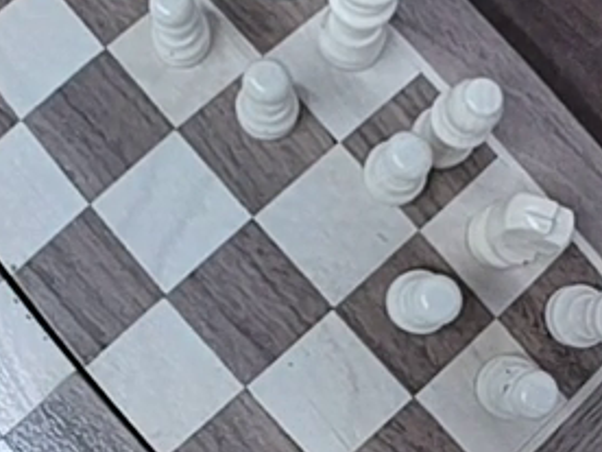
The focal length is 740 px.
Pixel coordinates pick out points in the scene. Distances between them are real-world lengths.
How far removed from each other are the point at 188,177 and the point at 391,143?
0.055 m

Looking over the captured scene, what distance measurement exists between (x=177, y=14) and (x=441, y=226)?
8.5 cm

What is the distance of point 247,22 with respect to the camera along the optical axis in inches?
7.62

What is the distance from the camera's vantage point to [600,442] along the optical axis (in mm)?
184

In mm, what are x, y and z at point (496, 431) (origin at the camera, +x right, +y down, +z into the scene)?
(50, 53, 183)

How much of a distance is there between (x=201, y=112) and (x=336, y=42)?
3.9 centimetres

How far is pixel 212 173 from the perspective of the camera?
18.8 cm

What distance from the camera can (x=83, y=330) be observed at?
0.182m

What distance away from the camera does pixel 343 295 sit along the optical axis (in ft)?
0.610

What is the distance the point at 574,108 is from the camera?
8.67 inches

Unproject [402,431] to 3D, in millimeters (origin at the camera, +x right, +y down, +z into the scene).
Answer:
(25, 52, 182)

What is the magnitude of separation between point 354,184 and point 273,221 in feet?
0.075

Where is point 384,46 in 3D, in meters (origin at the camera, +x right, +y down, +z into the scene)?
(0.022, -0.046, 0.187)

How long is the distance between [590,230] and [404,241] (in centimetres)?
5.2

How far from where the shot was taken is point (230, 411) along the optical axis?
181 millimetres

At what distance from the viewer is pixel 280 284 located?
0.186 metres

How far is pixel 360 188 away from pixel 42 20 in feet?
0.324

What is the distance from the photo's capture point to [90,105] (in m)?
0.189
